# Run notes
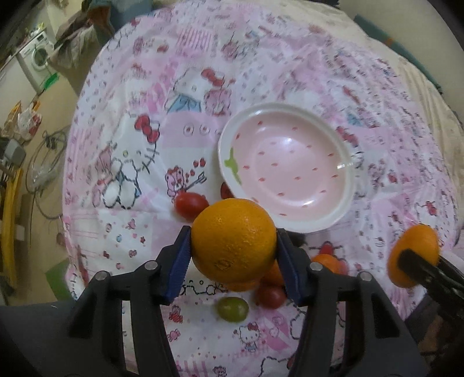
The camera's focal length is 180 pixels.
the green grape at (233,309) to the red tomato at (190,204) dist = 12 cm
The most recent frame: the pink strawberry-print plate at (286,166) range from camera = 24 cm
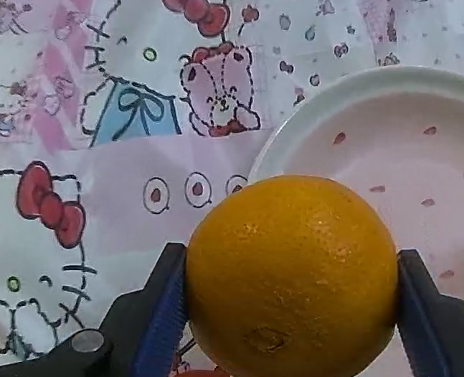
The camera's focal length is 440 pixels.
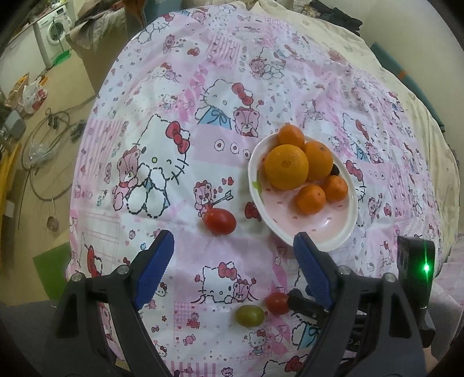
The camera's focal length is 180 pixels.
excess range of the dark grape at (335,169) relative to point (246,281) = 7 cm
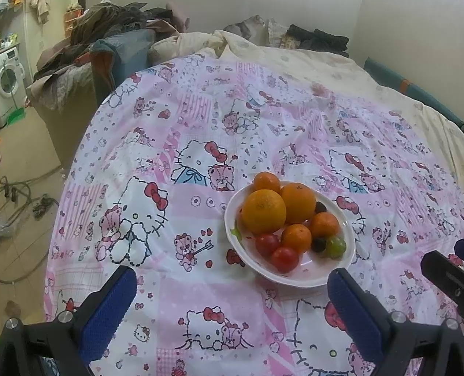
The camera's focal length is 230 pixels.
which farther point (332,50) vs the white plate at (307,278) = Point (332,50)
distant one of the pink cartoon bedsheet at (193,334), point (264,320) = Point (264,320)
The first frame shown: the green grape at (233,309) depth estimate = 15 cm
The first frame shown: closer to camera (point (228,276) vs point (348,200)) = Point (228,276)
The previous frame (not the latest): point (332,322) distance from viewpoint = 4 cm
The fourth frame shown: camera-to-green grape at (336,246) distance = 28 cm
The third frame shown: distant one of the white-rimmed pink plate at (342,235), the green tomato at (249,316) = The white-rimmed pink plate
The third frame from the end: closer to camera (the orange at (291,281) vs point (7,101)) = The orange at (291,281)
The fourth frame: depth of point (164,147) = 40 cm
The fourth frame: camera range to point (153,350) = 17 cm
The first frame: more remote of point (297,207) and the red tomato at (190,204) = Point (297,207)
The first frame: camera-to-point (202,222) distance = 10 cm
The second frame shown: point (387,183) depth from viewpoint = 24 cm
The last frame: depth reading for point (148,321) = 19 cm
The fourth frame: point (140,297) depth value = 21 cm
